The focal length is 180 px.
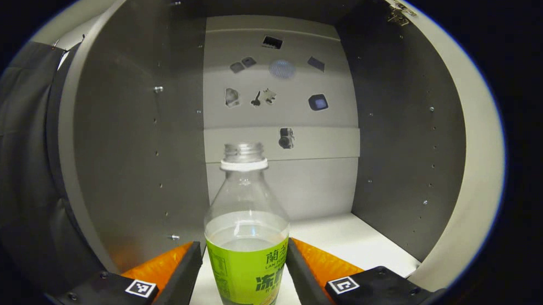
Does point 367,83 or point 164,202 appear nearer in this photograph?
point 164,202

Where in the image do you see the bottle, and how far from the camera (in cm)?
[247,238], 9.8 cm

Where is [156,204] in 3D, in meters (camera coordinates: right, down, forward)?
(-0.109, 0.057, 0.135)

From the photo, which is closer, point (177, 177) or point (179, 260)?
point (179, 260)

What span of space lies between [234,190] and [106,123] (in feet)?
0.341

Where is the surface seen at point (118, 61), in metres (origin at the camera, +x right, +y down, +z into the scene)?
(-0.105, -0.081, 0.073)

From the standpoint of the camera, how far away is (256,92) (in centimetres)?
36.7

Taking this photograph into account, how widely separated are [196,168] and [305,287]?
26.1cm

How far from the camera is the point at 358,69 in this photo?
0.360 meters

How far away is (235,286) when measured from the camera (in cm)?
9.3

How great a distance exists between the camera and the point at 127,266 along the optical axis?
0.067m

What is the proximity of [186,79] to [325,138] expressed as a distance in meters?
0.312

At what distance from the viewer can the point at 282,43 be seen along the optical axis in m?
0.373

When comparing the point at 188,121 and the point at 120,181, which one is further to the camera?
the point at 188,121

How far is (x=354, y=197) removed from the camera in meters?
0.407

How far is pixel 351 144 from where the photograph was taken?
1.316 ft

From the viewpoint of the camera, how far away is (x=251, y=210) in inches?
4.30

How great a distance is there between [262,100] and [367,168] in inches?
11.63
